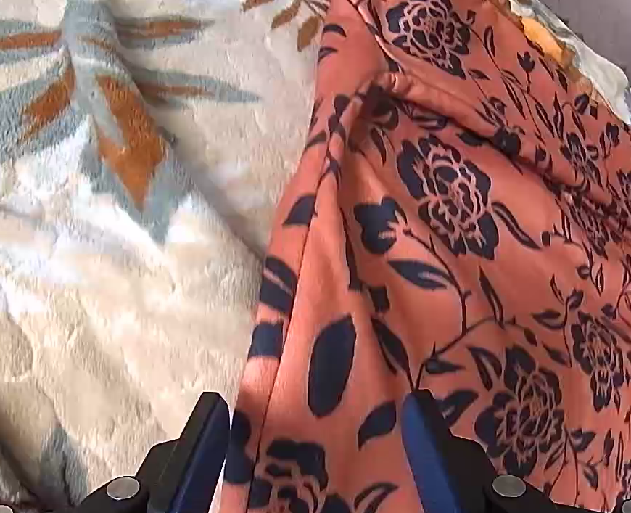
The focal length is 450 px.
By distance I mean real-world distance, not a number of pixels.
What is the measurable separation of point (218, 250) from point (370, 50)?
0.152m

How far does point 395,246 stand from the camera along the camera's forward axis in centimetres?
19.5

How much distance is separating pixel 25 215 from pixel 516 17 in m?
0.461

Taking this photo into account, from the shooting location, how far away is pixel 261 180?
0.198 metres

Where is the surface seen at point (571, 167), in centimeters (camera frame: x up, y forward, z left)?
(7.0, 30.1, -19.4)

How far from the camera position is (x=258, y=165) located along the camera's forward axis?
0.200m

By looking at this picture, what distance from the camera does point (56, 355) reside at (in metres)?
0.129

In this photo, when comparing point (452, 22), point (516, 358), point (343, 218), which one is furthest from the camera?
point (452, 22)

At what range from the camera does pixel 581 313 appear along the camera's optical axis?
28.2 cm

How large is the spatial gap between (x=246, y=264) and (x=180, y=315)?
0.096 ft

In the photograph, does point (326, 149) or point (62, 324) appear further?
point (326, 149)

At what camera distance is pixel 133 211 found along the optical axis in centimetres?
15.0

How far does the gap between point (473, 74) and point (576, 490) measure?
0.943ft

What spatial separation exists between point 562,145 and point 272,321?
304mm

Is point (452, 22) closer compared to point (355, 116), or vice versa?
point (355, 116)

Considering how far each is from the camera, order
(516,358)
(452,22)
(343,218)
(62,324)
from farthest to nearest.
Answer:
(452,22)
(516,358)
(343,218)
(62,324)

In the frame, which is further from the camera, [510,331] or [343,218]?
[510,331]

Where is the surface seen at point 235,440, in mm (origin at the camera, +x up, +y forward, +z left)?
(-56, 129, 25)

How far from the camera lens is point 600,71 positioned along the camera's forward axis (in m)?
0.508

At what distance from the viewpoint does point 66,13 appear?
0.167 meters

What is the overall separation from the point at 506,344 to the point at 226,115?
0.179 meters

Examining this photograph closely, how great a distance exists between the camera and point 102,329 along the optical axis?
5.44 inches

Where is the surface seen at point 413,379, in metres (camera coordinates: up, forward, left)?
(-0.051, 0.179, -0.040)
